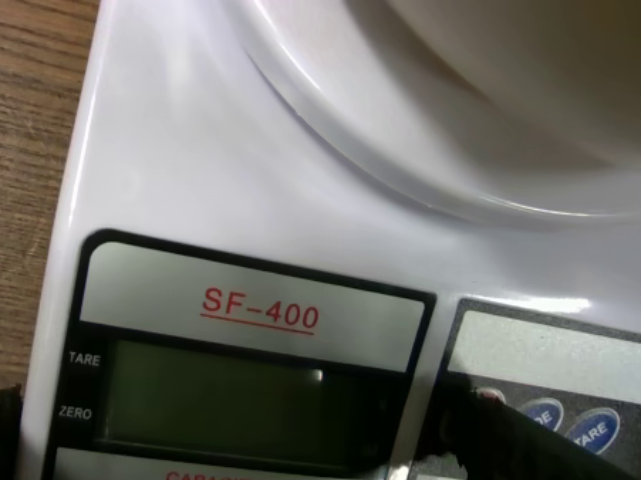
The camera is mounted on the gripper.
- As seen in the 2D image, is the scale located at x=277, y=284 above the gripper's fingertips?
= yes
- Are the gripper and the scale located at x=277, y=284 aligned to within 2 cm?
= no
